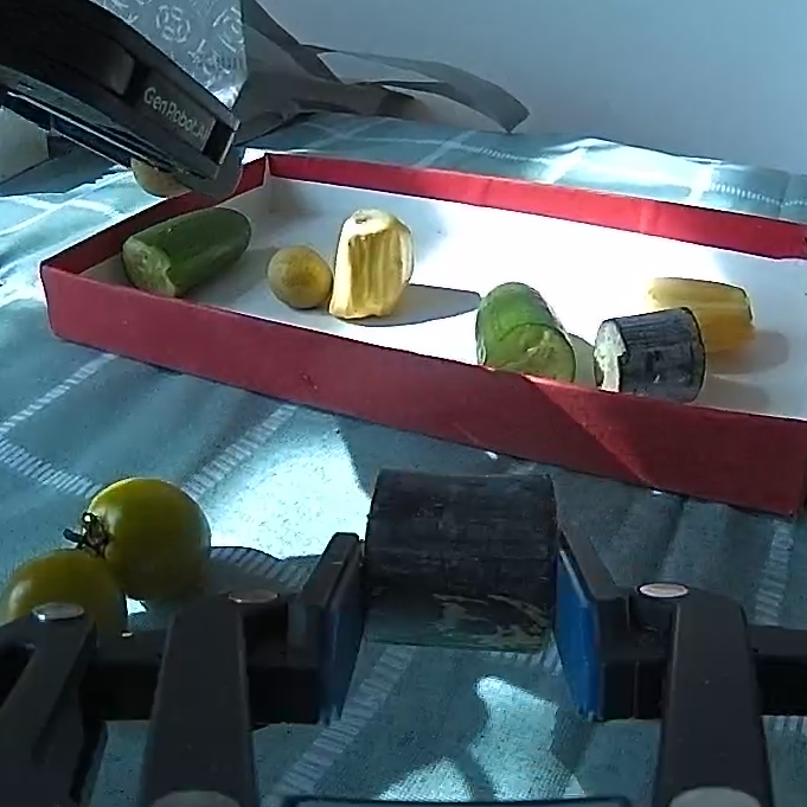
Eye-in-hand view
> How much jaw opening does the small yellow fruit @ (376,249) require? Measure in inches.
1.3 inches
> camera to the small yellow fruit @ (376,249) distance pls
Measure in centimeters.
36.9 centimeters
